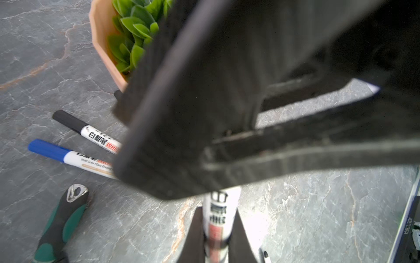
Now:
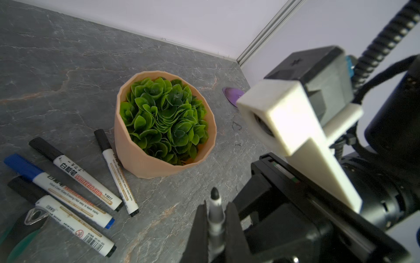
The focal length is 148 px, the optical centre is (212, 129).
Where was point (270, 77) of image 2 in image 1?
moved
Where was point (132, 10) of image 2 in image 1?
out of view
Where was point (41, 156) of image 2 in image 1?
[69, 130]
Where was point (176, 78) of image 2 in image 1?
out of view
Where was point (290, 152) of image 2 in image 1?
moved
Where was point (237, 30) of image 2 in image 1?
out of view
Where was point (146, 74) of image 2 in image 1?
out of view
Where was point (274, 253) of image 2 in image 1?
moved
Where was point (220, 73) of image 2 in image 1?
out of view
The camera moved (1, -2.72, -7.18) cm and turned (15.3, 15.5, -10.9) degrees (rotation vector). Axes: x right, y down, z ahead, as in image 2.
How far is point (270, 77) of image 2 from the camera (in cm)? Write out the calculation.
Same point in image 1: it moved, so can't triangulate
Estimated depth ~ 8.0 cm
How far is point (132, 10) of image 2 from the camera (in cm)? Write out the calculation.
Same point in image 1: out of view, so can't triangulate
Estimated depth ~ 36.4 cm
